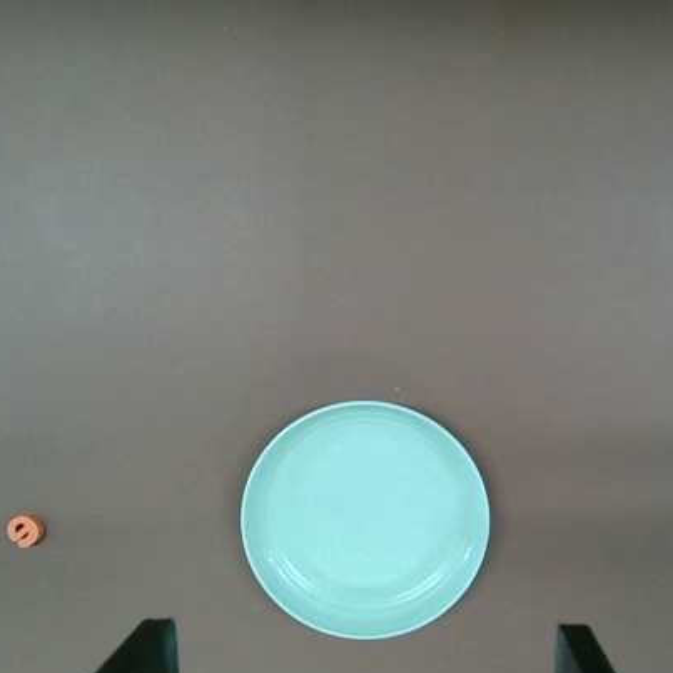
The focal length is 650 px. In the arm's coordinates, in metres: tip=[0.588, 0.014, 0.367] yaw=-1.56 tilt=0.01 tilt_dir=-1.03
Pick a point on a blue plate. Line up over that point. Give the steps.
Blue plate: pixel (364, 513)
Where the gripper would land: (395, 426)
Error right in the picture ≈ -0.026 m
Error up in the picture ≈ -0.073 m
Picture right, in the arm's axes = (cos(yaw), sin(yaw)) = (cos(-1.56), sin(-1.56)) = (0.011, -1.000)
Picture up, in the arm's axes = (-sin(yaw), cos(yaw)) = (1.000, 0.011)
Move = error right * picture right + error up * picture up = -0.026 * (0.011, -1.000) + (-0.073) * (1.000, 0.011) = (-0.073, 0.025) m
Target = tip + move = (0.588, 0.014) + (-0.073, 0.025) = (0.515, 0.039) m
Distance to move = sqrt((-0.073)^2 + 0.025^2) = 0.077 m
Lined up to begin with (within 0.02 m)? 0.077 >= 0.02, so no
